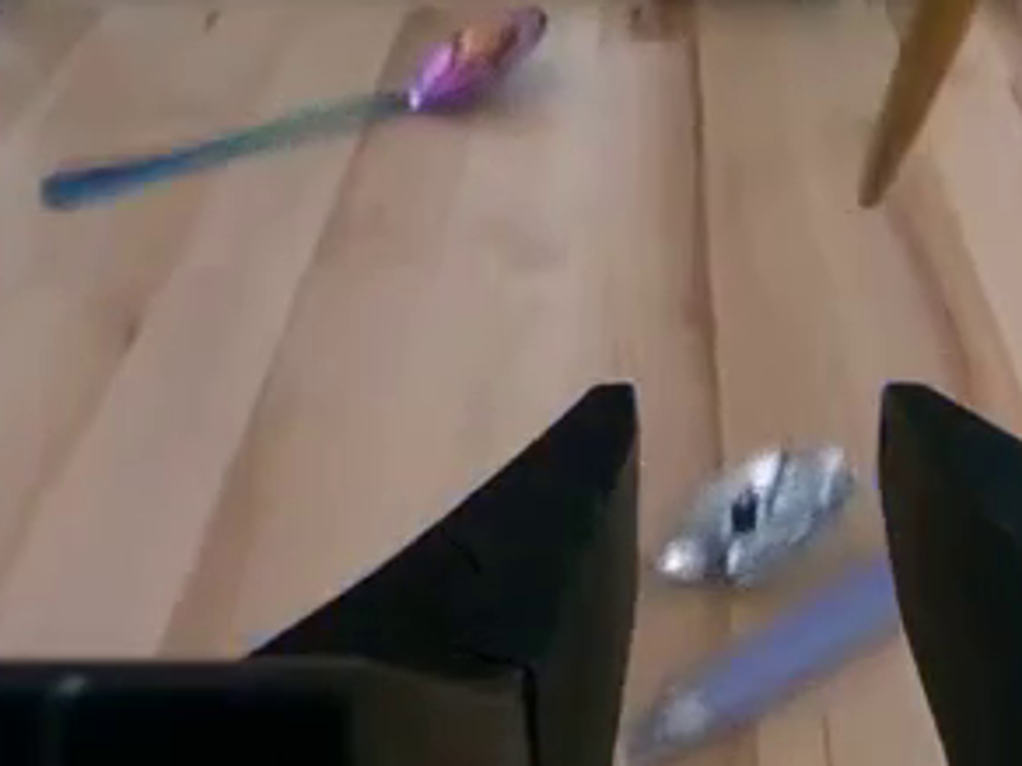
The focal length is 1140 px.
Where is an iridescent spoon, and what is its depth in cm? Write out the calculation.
Position in the image: (470, 64)
Opposite edges: (65, 208), (539, 40)
Span in the image = sqrt((539 - 65)^2 + (208 - 40)^2) = 503 px
True span ≈ 19.7 cm
Distance from the camera = focal length * true span / span in the image = 1140 * 19.7 / 503 = 44.6 cm
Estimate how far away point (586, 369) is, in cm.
35.7
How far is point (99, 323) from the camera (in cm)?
36.7
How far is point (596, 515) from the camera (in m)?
0.077
